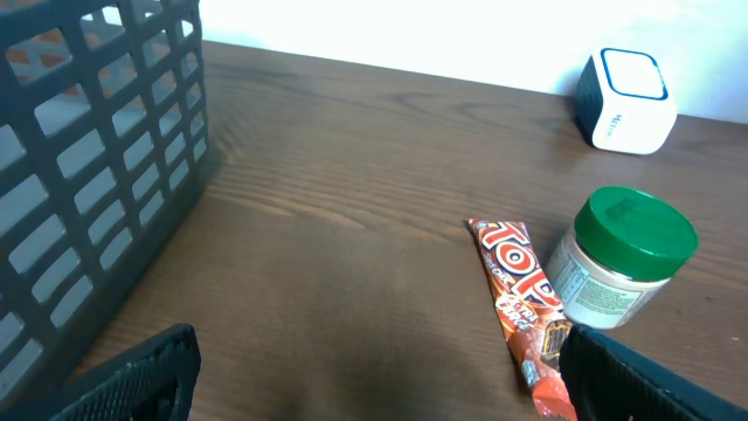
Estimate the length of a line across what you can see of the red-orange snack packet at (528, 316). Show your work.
Real span: about 4.1 cm
Edges: (502, 326), (561, 306)
Apparent span = sqrt((561 - 502)^2 + (326 - 306)^2) = 62 px
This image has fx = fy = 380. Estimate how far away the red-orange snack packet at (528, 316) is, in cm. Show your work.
Distance from the camera = focal length * real span / apparent span = 380 * 4.1 / 62 = 25.1 cm
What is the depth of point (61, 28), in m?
0.143
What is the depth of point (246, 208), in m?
0.323
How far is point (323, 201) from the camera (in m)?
0.342
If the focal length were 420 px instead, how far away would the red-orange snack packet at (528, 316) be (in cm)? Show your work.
Distance from the camera = focal length * real span / apparent span = 420 * 4.1 / 62 = 27.8 cm
